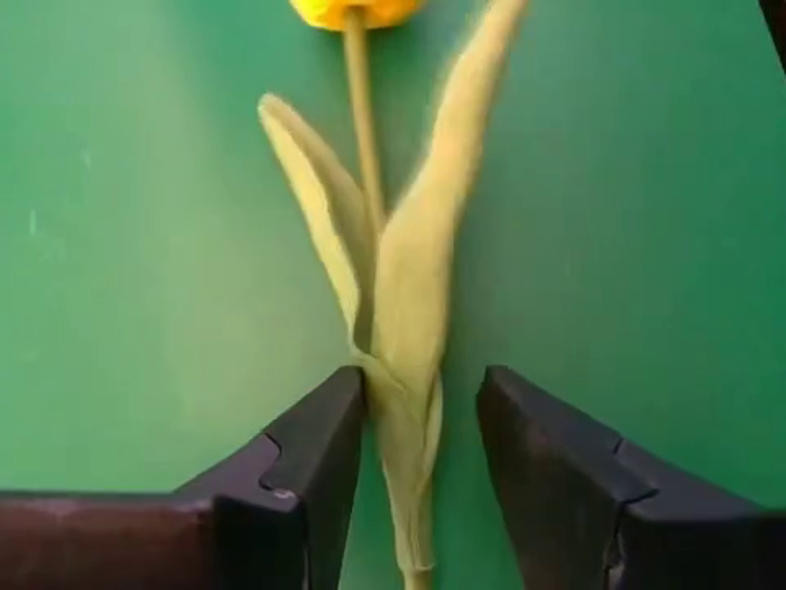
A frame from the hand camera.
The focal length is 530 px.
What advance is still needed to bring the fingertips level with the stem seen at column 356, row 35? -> about 2.8 centimetres
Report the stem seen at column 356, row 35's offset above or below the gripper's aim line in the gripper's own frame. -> 7.0 centimetres up
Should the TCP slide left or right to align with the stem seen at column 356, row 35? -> left
